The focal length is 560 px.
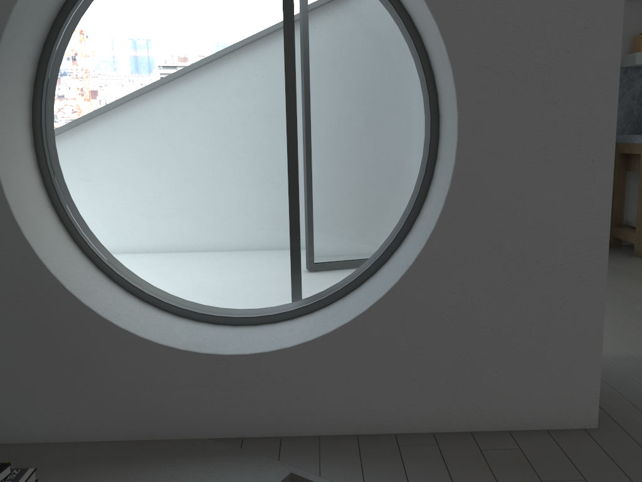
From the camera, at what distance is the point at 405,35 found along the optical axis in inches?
729

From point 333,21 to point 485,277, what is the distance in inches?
1881

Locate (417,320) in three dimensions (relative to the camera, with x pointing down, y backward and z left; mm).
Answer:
(320, -1854, -323)

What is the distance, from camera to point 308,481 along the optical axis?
5.50ft

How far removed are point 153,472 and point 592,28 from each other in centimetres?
193

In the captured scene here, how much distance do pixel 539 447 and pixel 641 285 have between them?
7.64ft

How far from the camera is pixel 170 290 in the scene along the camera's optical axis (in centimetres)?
2035

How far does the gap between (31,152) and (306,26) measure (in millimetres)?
37040

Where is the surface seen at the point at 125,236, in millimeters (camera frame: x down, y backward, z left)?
(483, -21289, 7505)

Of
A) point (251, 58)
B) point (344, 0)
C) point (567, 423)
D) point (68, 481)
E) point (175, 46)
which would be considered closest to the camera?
point (68, 481)

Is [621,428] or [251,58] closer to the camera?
[621,428]

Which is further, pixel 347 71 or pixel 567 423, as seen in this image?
pixel 347 71

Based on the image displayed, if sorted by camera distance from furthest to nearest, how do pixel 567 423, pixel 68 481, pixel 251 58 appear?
pixel 251 58, pixel 567 423, pixel 68 481

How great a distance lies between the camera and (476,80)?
1.73 meters

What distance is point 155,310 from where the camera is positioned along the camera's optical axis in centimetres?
208

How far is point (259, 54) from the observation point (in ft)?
70.2

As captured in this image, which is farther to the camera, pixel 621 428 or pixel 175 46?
pixel 175 46

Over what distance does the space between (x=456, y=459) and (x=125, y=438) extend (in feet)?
3.65

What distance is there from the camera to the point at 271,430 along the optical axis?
6.27ft

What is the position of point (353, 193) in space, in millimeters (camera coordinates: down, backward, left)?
(-2692, -48782, -2834)

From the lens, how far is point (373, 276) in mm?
2074

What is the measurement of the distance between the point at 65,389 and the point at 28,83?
1060 mm

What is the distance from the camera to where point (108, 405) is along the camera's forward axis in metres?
1.89
